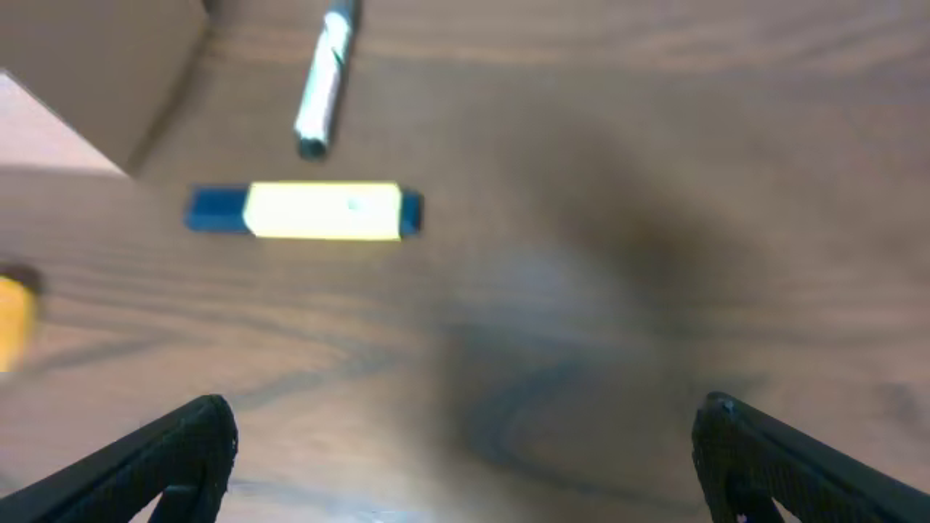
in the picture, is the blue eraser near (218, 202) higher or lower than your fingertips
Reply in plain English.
The blue eraser near (218, 202) is higher in the picture.
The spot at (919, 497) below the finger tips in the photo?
Yes.
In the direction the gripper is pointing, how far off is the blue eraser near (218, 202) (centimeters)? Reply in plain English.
Only counting the approach direction, the blue eraser near (218, 202) is forward of the fingertip plane by 15.5 centimeters.
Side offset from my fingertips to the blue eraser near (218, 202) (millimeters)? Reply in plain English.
Laterally, the blue eraser near (218, 202) lies away from the gripper tips by 123 millimeters to the left.
